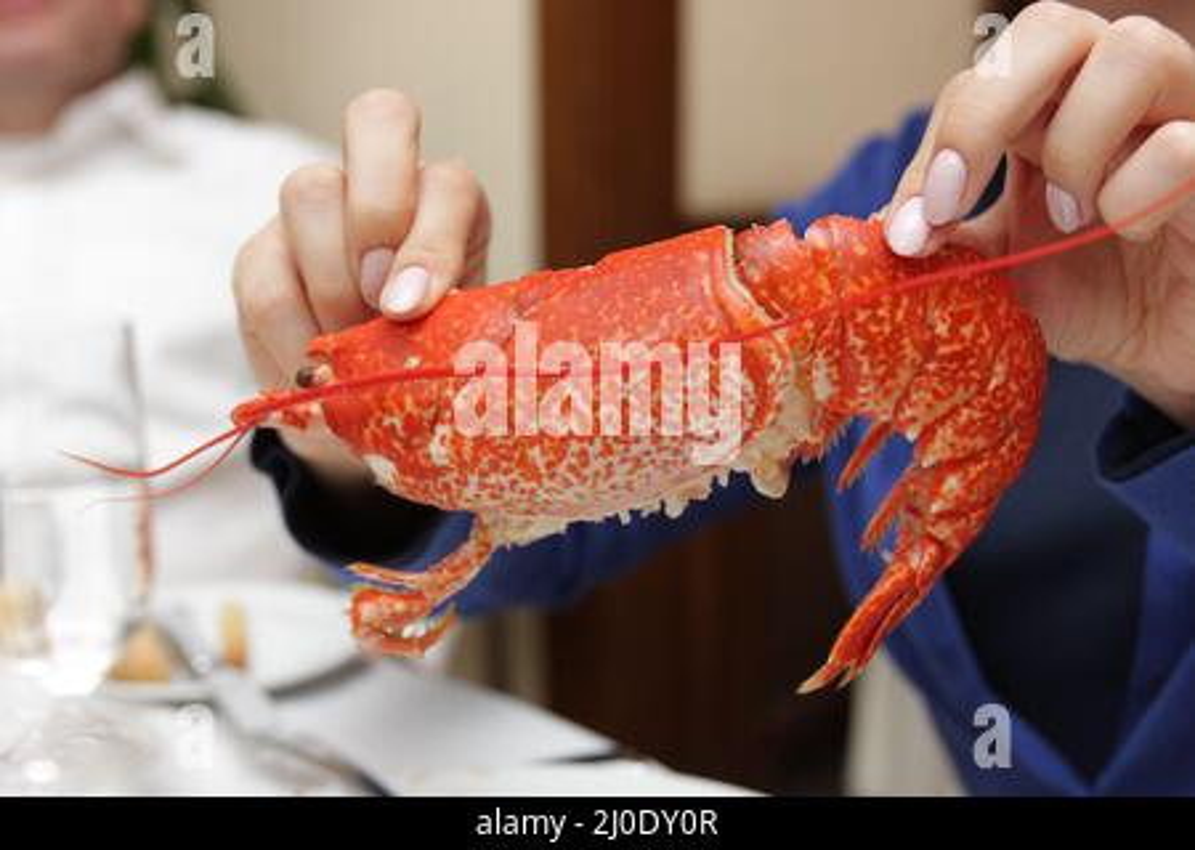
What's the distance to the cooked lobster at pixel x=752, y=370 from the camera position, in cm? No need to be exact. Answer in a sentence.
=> It's about 44 cm away.
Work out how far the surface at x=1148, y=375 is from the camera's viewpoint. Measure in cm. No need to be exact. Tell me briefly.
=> Maybe 52 cm.
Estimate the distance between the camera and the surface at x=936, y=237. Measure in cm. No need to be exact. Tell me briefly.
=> Roughly 45 cm.
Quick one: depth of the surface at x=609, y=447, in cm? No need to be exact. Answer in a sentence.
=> It's roughly 45 cm from the lens.
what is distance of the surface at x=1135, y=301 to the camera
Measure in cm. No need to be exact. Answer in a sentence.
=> It's about 51 cm away.
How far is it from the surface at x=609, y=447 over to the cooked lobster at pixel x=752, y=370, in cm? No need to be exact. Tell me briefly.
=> Roughly 4 cm.
